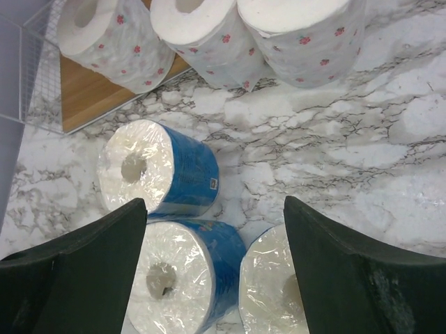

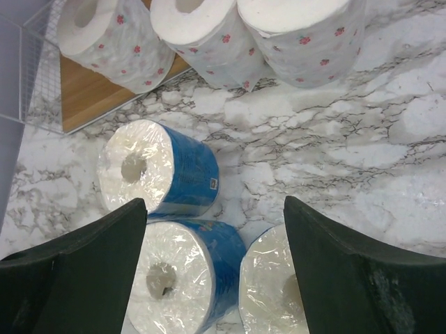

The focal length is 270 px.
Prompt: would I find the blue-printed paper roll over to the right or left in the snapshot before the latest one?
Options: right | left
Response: left

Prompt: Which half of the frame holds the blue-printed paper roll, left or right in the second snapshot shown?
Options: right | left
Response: left

